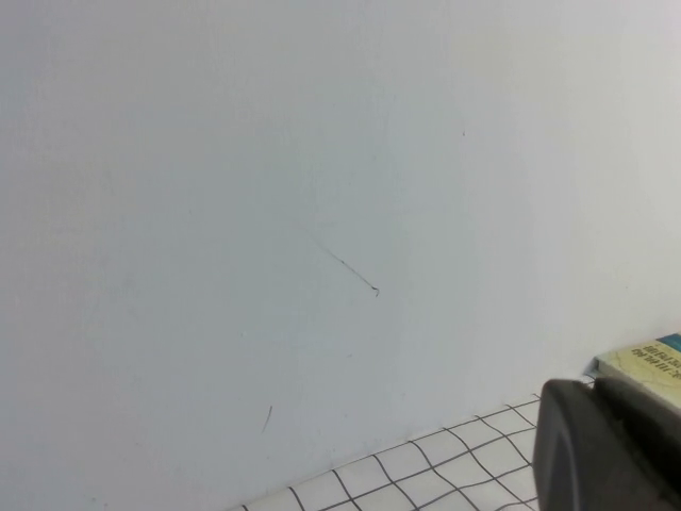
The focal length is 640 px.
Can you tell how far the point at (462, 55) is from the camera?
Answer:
roughly 57.3 cm
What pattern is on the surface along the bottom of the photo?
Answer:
A grid of dark lines on white
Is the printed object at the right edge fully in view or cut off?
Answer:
Cut off by the photo's edge
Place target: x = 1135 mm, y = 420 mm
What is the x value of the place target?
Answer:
The x value of the place target is 1135 mm.
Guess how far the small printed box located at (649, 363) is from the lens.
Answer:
roughly 82.8 cm
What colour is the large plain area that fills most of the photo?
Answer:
It is a pale greyish white.
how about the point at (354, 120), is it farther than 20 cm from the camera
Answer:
yes
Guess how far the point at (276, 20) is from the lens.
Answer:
roughly 48.0 cm
